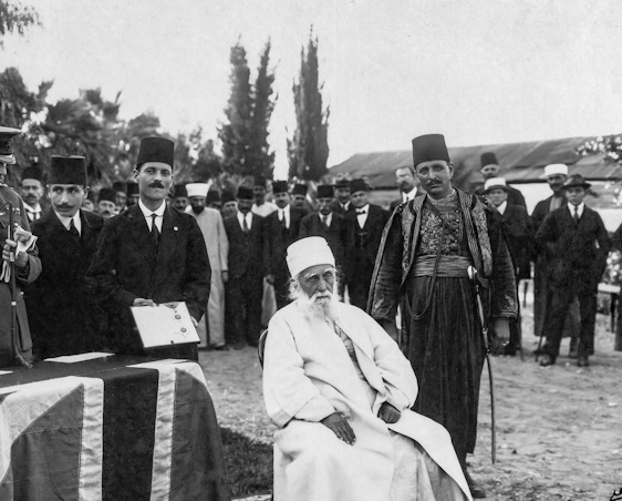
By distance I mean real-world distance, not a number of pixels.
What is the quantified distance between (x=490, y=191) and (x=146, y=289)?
638 centimetres

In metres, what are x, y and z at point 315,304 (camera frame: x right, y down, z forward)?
(0.02, 0.28, 4.35)

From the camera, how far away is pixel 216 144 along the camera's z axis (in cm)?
1727

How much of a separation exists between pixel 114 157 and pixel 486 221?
19.3ft

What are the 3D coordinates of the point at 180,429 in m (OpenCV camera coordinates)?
(-0.61, 0.84, 3.92)

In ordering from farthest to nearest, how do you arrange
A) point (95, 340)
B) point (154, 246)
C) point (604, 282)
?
point (604, 282) → point (95, 340) → point (154, 246)

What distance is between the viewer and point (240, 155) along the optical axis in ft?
57.7

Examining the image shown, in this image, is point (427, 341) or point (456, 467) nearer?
point (456, 467)

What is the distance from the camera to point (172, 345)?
4.41 m

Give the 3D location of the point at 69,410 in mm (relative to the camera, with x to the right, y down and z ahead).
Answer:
(-1019, 673, 3475)

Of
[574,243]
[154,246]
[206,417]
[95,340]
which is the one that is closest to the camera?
[206,417]

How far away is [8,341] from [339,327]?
167 centimetres

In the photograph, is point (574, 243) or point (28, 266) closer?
point (28, 266)

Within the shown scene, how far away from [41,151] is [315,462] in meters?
5.81

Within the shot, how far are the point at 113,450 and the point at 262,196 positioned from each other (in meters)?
9.61

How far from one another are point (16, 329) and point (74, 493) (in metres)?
0.95

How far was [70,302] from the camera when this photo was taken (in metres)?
5.87

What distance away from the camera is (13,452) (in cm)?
321

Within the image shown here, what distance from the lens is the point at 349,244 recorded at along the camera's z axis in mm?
10224

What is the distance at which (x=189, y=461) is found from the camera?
396cm

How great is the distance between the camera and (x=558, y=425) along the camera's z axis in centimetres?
701

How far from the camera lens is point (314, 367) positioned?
4272 mm
